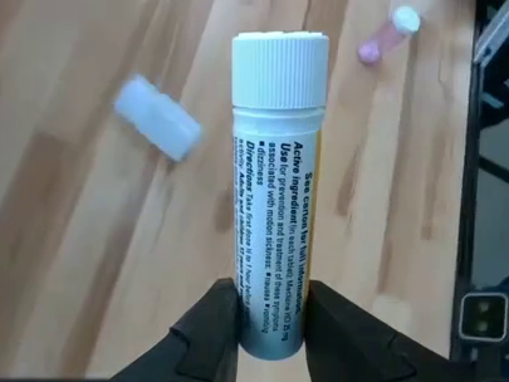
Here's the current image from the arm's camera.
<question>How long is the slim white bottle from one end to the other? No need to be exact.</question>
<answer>7 centimeters</answer>
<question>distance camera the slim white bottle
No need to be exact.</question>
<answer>8 centimeters</answer>
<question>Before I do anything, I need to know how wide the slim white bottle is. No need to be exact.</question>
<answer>2 centimeters</answer>
